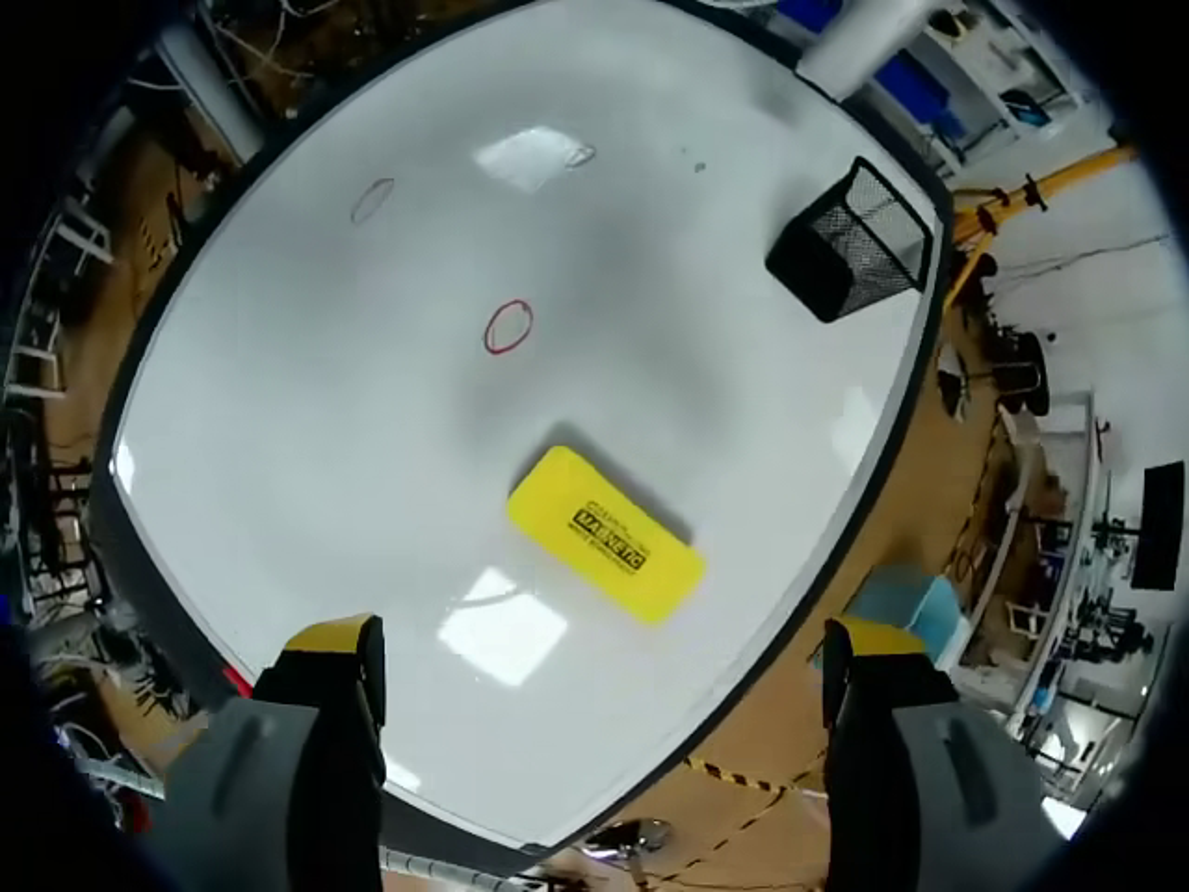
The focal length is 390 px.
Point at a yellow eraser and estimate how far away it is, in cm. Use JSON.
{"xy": [563, 506], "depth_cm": 19.8}
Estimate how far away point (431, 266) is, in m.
0.213
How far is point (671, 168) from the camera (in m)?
0.241
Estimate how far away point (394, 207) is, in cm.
20.7
